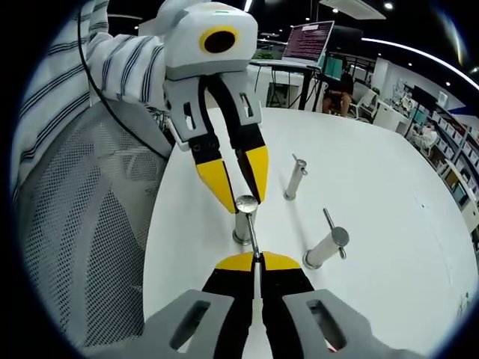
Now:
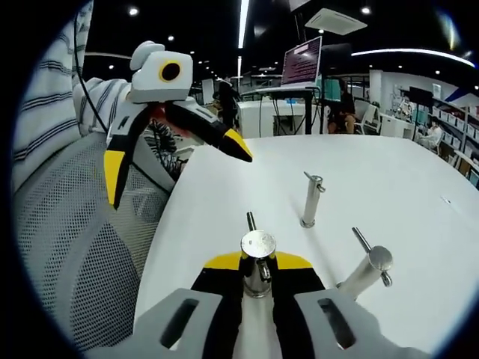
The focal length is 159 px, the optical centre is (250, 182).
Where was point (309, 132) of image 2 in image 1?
[302, 108]
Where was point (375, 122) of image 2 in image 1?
[371, 107]
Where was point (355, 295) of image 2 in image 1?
[321, 261]
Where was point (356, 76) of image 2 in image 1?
[362, 59]
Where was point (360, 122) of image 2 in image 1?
[356, 103]
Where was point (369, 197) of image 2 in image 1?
[346, 182]
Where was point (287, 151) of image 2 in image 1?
[279, 125]
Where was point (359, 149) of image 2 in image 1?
[348, 134]
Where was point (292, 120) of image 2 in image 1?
[287, 88]
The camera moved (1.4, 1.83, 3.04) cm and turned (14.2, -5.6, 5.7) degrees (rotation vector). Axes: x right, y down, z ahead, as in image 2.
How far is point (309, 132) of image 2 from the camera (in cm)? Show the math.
In image 1: (302, 108)
Lens distortion: too large to triangulate
Estimated depth ≈ 77.5 cm
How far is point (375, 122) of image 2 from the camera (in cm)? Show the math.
In image 1: (371, 107)
Lens distortion: too large to triangulate
Estimated depth ≈ 234.9 cm
